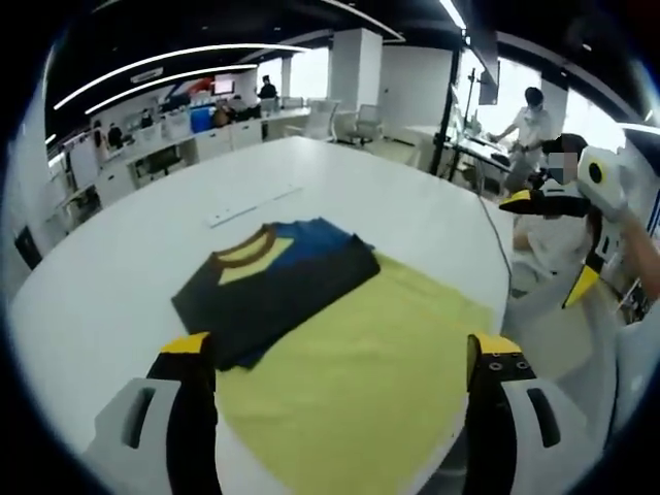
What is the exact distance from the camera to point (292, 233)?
41.9cm

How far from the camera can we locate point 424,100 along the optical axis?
147.23 inches

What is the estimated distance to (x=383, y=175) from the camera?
0.708m

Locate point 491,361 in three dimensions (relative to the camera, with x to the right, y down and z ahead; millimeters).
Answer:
(64, 50, 67)

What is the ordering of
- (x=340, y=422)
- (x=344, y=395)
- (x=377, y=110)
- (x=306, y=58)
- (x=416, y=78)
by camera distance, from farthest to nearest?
(x=306, y=58), (x=416, y=78), (x=377, y=110), (x=344, y=395), (x=340, y=422)

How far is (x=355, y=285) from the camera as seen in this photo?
1.081 ft

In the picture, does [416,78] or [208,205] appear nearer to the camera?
[208,205]

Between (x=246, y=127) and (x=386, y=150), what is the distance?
110.44 inches

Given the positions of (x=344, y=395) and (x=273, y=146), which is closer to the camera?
(x=344, y=395)

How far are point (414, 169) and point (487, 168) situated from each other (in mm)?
1545

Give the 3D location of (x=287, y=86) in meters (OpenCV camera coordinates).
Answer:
(-1.631, -4.842, 5.268)

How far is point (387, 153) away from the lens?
377.5cm

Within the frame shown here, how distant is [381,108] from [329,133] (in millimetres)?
1653

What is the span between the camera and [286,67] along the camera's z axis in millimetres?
4947

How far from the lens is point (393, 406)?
0.619 feet

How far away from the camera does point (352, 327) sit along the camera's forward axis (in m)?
0.273

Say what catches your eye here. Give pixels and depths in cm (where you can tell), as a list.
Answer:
- white table [112, 277]
- yellow template [361, 382]: 21.4 cm
- garment [276, 282]: 32.4 cm

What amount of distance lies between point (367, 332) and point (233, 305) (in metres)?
0.191
